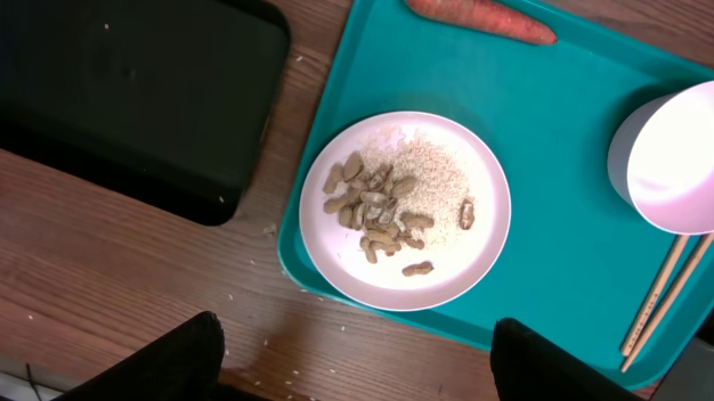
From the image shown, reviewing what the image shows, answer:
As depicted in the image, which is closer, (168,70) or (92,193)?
(168,70)

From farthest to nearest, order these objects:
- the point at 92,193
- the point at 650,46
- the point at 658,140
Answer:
the point at 92,193
the point at 658,140
the point at 650,46

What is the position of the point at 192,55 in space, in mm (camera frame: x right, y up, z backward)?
(-141, 124, -315)

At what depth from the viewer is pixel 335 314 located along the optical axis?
1.255ft

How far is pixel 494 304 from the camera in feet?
1.218

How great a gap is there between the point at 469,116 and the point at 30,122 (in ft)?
1.301

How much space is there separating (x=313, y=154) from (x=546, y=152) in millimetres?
208

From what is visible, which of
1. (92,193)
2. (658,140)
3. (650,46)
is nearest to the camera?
(650,46)

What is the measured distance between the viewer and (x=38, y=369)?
0.414 metres

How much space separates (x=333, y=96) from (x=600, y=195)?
10.19 inches

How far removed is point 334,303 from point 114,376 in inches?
12.90

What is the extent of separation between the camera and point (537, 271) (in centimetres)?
36.0

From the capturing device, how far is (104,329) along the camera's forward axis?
397 millimetres

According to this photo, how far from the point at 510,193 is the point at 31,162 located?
0.451 m

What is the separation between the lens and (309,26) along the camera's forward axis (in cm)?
31.0

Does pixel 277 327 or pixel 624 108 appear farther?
pixel 277 327

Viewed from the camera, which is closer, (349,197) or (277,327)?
(349,197)

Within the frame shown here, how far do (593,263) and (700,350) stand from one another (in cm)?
14.6

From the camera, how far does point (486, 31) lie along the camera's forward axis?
29.3 cm

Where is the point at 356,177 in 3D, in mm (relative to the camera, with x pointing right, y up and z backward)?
(0, 21, -331)

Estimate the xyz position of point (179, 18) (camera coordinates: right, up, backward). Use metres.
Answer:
(-0.148, 0.152, -0.308)

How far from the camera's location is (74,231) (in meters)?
0.367

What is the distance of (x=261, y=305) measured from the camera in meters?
0.383
